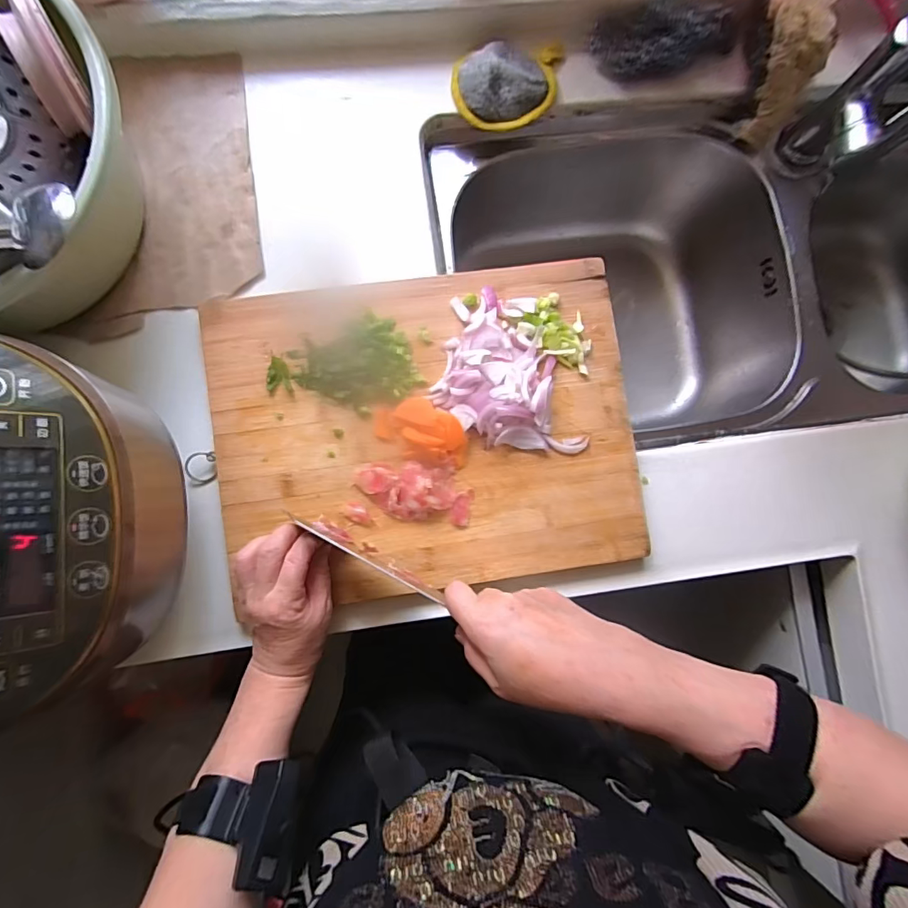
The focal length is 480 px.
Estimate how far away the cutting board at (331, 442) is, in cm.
45.2
